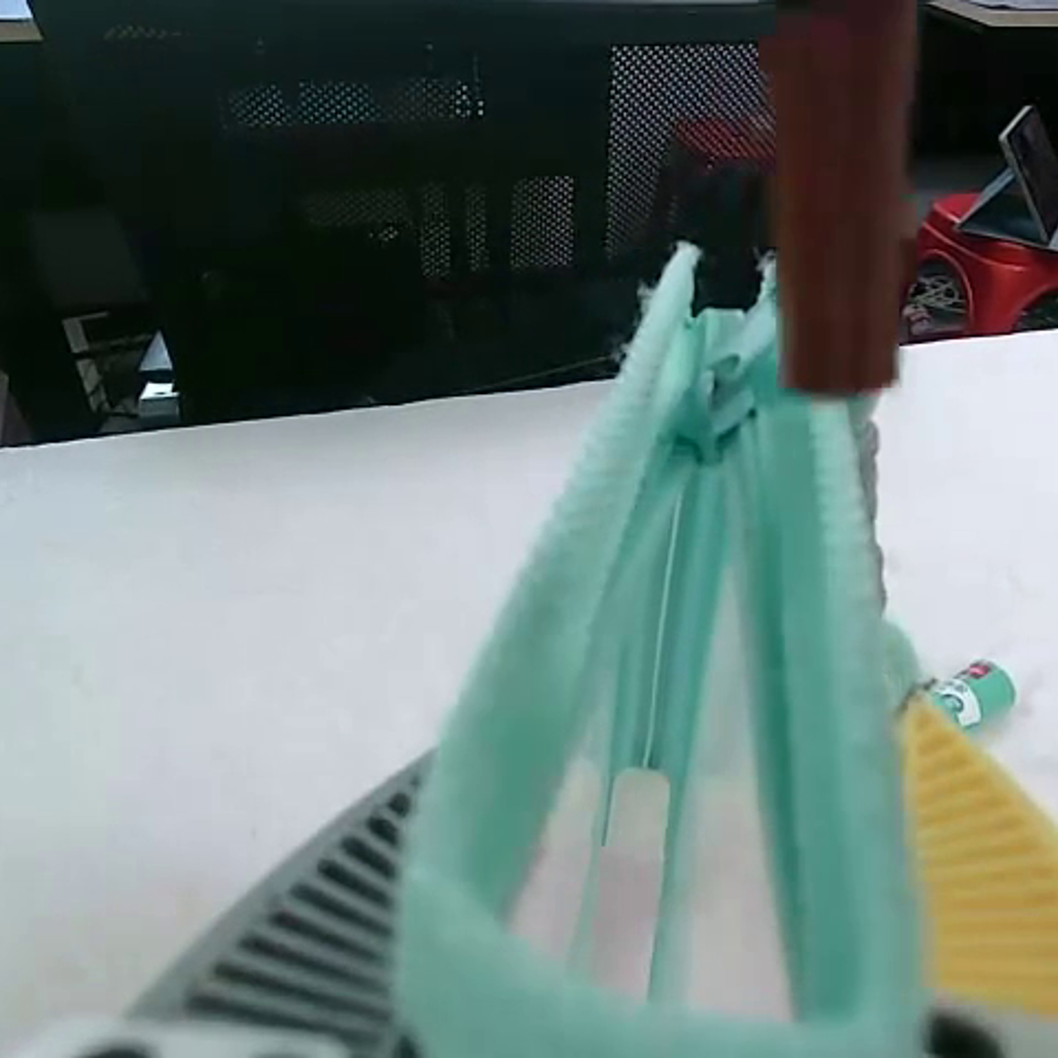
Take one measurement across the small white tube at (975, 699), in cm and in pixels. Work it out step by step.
Real span ≈ 2.1 cm
Opposite edges: (961, 670), (987, 721)
Span in the image = √((987 - 961)² + (721 - 670)²) = 57 px
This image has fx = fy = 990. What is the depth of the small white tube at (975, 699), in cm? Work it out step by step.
Distance from the camera = focal length × real span / span in the image = 990 × 2.1 / 57 = 36.5 cm
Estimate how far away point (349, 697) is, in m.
0.36
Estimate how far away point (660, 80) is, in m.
0.57
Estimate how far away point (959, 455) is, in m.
0.50
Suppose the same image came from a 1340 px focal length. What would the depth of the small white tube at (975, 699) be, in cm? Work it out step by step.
Distance from the camera = focal length × real span / span in the image = 1340 × 2.1 / 57 = 49.4 cm
